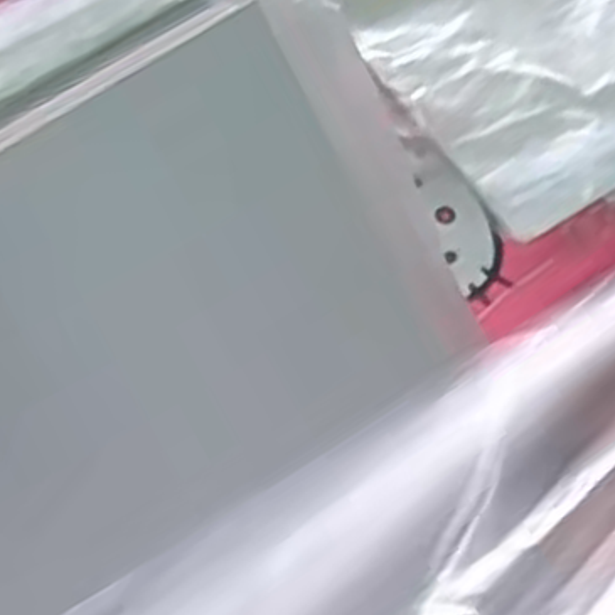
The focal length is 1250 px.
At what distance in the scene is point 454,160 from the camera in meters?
0.478

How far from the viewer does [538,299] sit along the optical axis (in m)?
0.440

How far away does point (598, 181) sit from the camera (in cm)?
46.4

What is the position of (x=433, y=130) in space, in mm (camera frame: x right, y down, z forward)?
(49, -69, 484)

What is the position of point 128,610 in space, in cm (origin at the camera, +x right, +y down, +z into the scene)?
(-2.7, 4.6, 20.3)

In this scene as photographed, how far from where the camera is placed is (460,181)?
476mm

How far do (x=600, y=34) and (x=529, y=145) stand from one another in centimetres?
7.4

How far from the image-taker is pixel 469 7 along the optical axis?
20.87 inches

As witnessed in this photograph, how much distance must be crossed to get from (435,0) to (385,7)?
0.022 metres

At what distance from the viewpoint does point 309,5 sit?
350mm

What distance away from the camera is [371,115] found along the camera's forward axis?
365 mm

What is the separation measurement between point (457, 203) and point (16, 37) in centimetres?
19.7

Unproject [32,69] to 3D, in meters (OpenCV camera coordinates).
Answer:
(-0.070, -0.061, 0.326)

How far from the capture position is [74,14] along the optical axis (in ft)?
1.097

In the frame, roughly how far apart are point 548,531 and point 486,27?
38.0 cm

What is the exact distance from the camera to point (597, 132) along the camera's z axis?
1.560ft
